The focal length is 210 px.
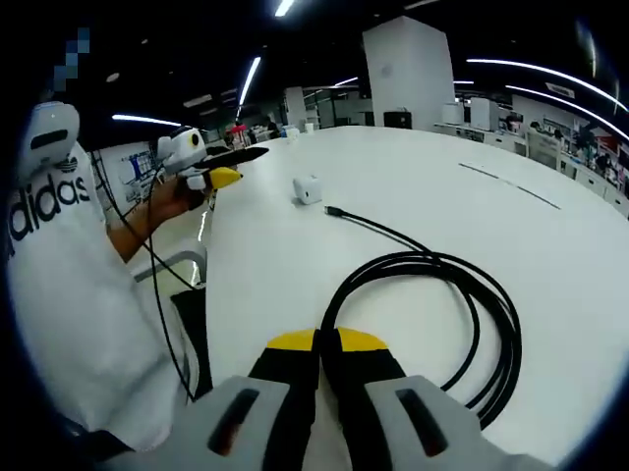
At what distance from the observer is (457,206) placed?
25.6cm

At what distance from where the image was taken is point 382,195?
1.020 ft

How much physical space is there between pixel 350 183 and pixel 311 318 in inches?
11.32

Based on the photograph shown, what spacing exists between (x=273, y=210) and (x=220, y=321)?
203 mm

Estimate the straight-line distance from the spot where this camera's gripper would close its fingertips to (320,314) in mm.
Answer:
25

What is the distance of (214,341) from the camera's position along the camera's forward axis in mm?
132

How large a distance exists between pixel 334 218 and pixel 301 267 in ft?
0.32

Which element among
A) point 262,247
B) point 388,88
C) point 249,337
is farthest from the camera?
point 388,88

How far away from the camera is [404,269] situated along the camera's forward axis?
168 millimetres

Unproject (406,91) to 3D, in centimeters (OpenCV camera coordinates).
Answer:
(118.5, -218.6, 231.3)

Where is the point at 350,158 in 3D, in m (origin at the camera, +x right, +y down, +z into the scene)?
(0.069, -0.229, 0.549)

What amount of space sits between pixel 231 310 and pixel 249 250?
0.09 metres

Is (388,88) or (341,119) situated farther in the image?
(341,119)

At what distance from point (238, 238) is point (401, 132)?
46.66 inches

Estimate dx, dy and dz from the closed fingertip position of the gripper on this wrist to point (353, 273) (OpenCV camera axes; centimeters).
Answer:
(1.1, -2.8, 3.9)

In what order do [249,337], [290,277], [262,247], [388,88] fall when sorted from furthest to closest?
[388,88] → [262,247] → [290,277] → [249,337]

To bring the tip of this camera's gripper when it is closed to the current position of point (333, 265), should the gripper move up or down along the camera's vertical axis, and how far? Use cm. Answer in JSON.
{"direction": "up", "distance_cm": 3.2}

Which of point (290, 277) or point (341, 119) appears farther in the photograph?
point (341, 119)

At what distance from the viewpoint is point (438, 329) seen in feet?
0.39

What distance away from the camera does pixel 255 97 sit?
585.2 centimetres

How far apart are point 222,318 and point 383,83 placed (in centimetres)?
372.3

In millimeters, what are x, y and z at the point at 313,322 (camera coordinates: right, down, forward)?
(-9, 60, 143)

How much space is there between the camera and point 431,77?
6.931 ft

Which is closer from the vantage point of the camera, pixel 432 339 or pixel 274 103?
pixel 432 339

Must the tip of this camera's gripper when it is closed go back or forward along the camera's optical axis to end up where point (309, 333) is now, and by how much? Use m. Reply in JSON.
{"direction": "back", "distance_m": 0.024}

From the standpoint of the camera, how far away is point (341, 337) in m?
0.10

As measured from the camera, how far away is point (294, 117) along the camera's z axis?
22.073 feet
